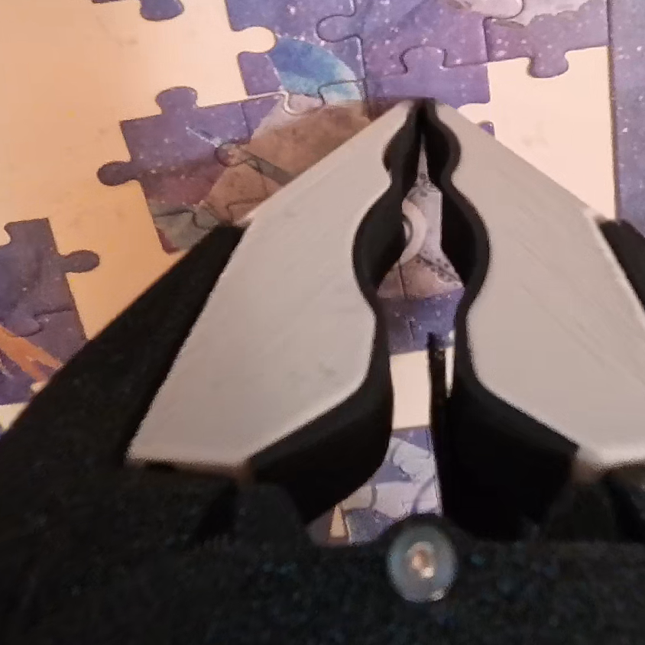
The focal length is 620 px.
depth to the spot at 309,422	0.073m.
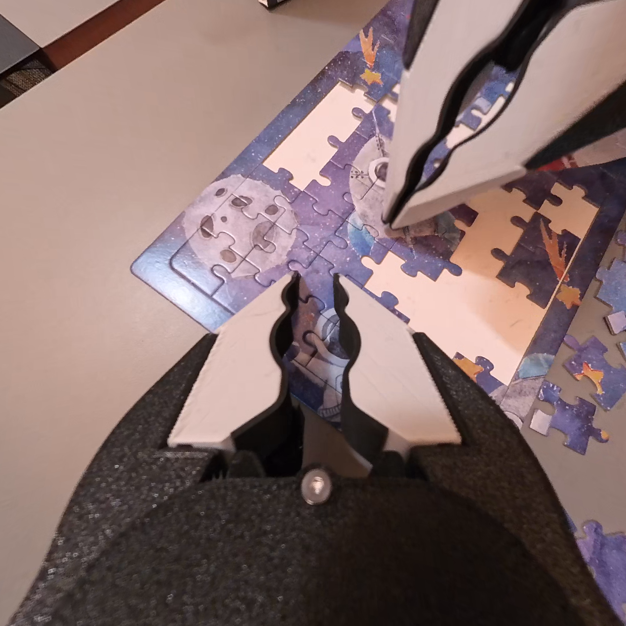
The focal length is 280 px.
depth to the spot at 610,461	0.143m.
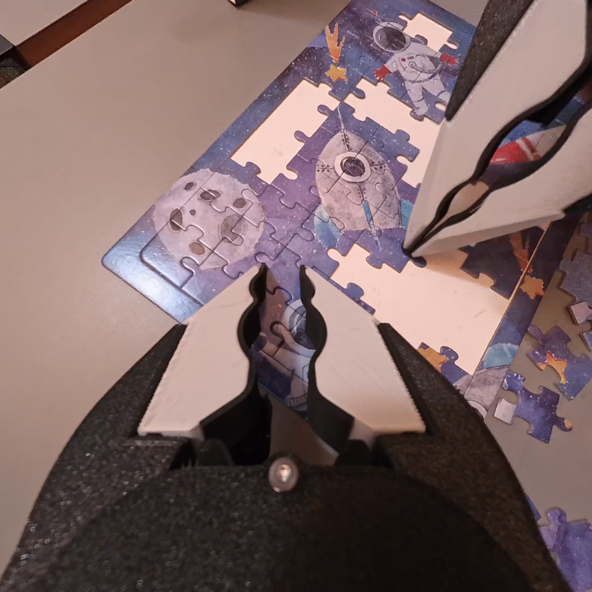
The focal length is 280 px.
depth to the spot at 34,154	0.158m.
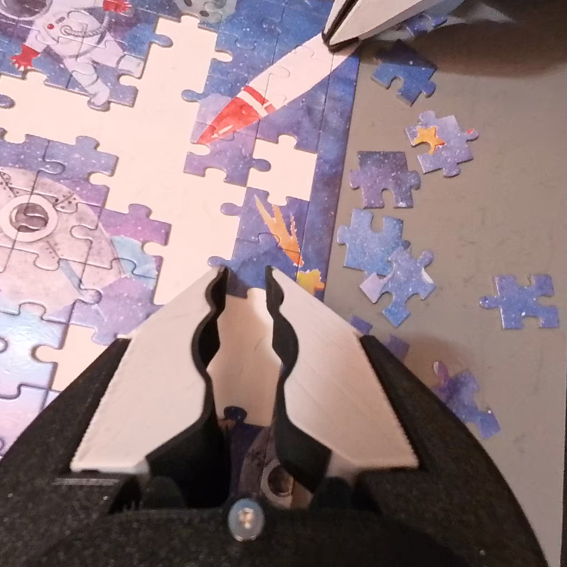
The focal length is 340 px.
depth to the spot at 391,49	0.202m.
